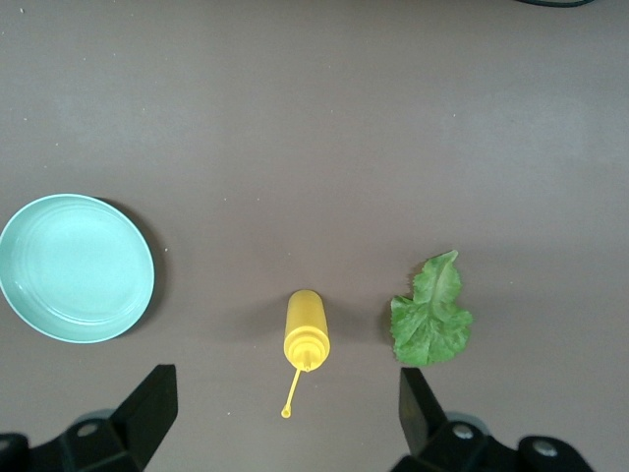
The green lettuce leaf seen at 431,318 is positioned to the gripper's right.
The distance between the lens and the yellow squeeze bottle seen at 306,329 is 395 mm.
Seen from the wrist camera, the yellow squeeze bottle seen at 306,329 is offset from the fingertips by 2 mm to the right.
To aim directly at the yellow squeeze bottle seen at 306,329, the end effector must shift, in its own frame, down.
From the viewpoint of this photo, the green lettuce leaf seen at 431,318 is 530 mm away.
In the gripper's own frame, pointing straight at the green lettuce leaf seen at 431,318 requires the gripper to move down.
